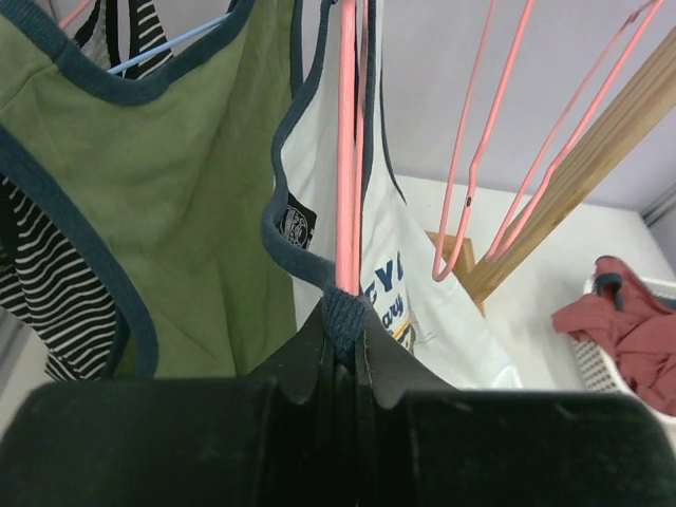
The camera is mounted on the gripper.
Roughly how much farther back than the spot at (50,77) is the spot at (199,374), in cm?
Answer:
17.2 cm
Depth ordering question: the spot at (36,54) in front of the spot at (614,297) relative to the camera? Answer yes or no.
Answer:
yes
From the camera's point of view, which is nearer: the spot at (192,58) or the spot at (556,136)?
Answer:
the spot at (192,58)
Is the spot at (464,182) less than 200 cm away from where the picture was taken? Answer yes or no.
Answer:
yes
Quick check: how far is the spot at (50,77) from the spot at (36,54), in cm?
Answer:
1.2 cm
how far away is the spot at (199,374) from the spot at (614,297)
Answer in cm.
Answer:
63.6 cm
